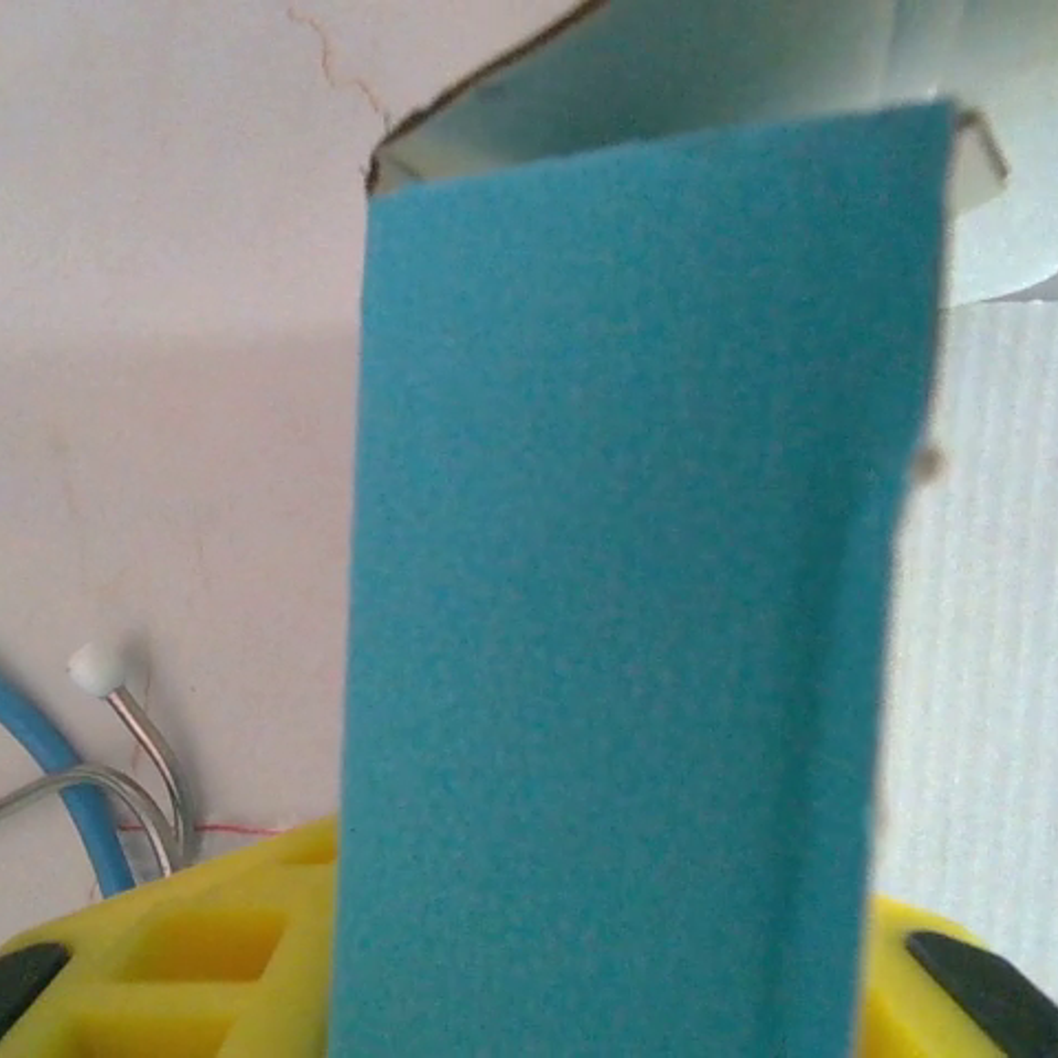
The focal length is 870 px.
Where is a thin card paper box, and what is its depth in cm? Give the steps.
Location: (649, 353)
Edges: (354, 566), (887, 590)
Apparent span = sqrt((887 - 354)**2 + (590 - 566)**2) = 534 px
Actual span ~ 2.6 cm
Distance from the camera = focal length * actual span / apparent span = 870 * 2.6 / 534 = 4.2 cm
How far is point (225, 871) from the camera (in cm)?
7.6
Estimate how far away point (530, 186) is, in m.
0.04
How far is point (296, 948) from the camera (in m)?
0.06
